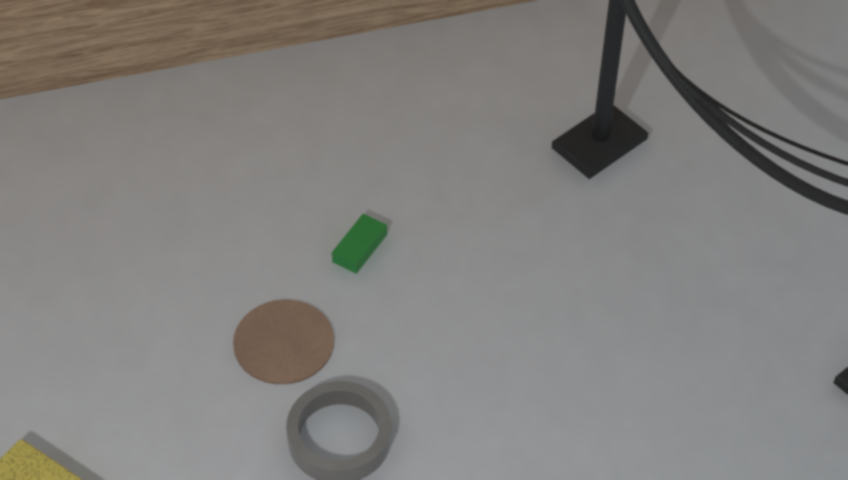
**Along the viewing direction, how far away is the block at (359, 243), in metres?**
1.73

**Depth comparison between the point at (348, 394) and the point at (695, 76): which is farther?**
point at (695, 76)

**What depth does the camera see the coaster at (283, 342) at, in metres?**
1.66

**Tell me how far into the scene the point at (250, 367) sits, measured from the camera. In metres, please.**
1.65

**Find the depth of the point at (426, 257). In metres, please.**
1.74

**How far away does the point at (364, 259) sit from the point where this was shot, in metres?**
1.72

